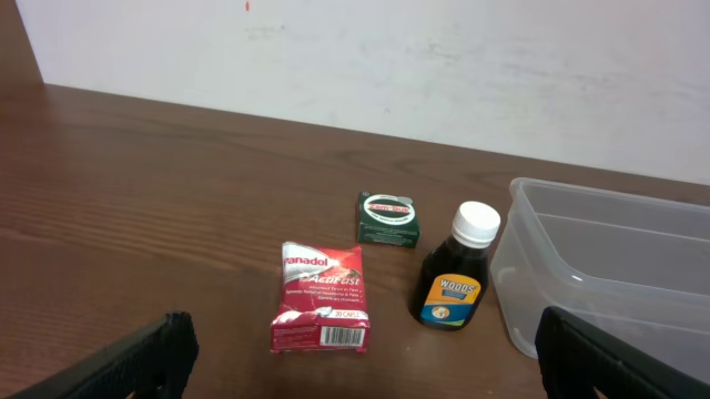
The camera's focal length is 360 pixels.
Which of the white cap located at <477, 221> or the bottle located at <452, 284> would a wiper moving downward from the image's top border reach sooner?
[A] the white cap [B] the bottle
A
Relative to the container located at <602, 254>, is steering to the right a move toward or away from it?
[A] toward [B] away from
A
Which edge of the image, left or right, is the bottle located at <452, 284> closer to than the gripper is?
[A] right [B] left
A
